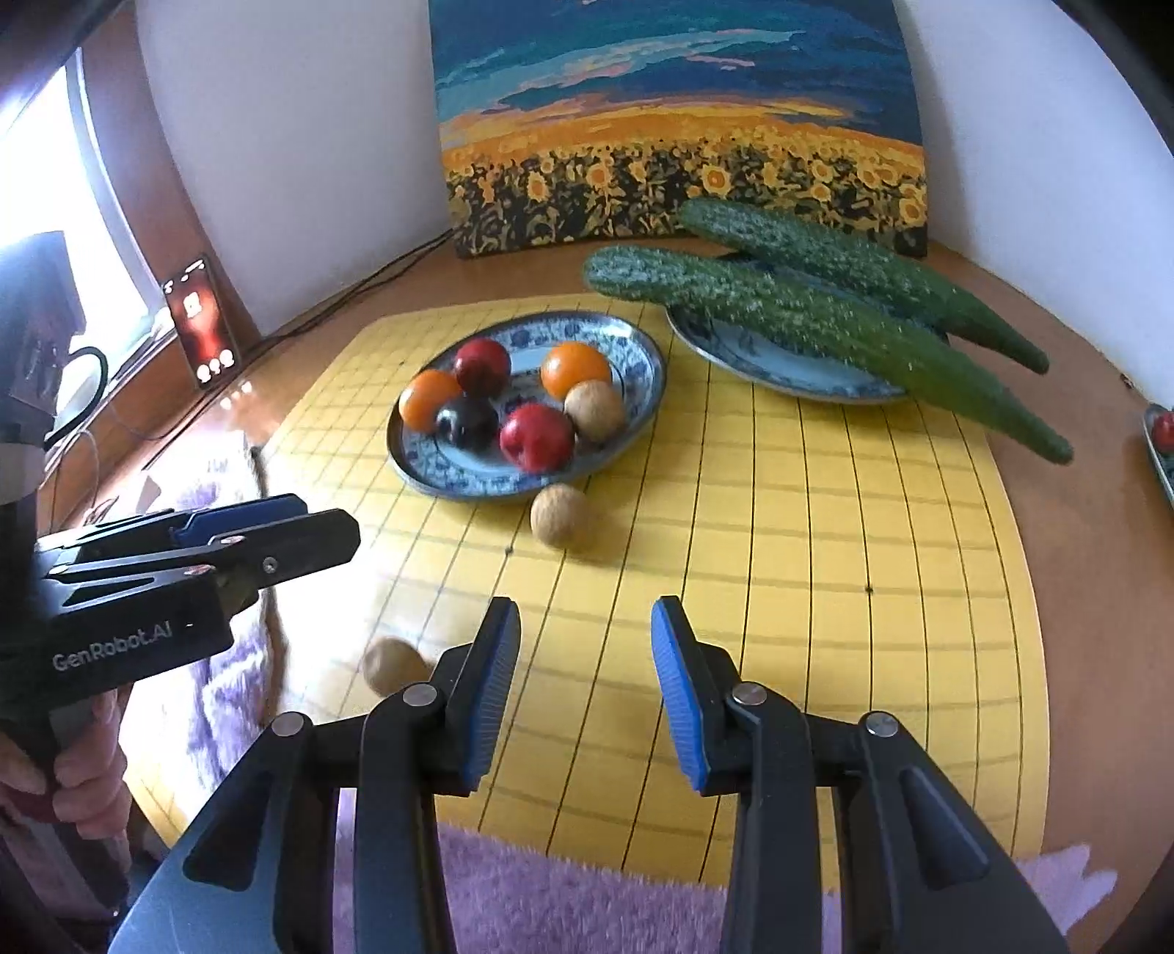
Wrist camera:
To move the smooth yellow board @ (845, 548) toward the frame edge it is already nearest, should the wrist yaw left or right? Answer in JSON.
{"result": "left"}
If an editor dragged the two together until they overlapped, respecting occlusion by depth, which of the sunflower painting or the small brownish round fruit @ (596, 412) would get covered? Answer in JSON.
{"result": "the sunflower painting"}
Which way should the smooth yellow board @ (845, 548) slide to get closer to the centre of the photo, left or right? Answer in JSON.
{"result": "left"}
